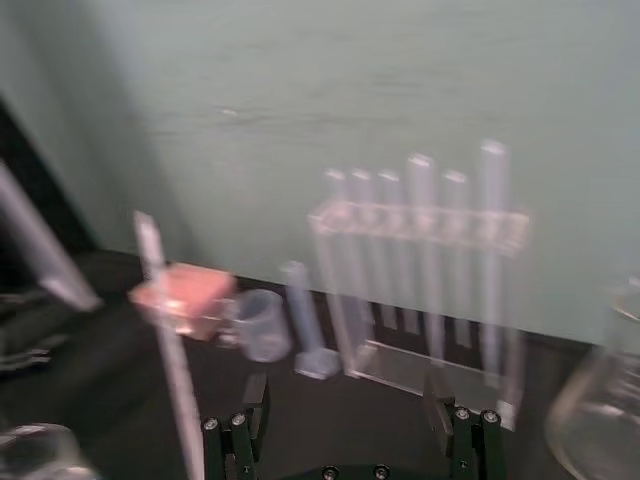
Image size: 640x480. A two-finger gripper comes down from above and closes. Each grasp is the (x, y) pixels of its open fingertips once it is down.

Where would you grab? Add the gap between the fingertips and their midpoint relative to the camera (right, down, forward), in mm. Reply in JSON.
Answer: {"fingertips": [[162, 374], [181, 338]], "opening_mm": 42, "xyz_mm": [-134, 98, 349]}

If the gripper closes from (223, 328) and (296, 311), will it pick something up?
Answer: Yes

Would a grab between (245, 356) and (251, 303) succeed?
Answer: Yes

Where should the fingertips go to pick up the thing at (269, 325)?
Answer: [[229, 338], [291, 312]]

